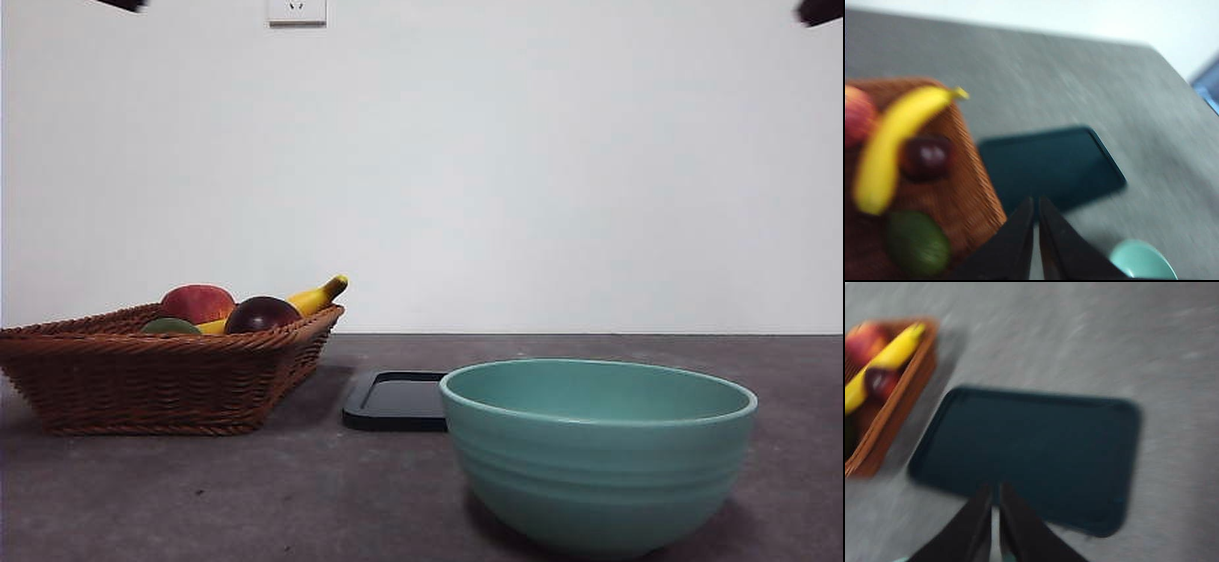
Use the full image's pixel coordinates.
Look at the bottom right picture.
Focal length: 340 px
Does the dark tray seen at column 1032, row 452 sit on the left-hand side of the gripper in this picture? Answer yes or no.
No.
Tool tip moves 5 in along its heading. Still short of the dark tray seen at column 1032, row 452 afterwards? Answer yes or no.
Yes.
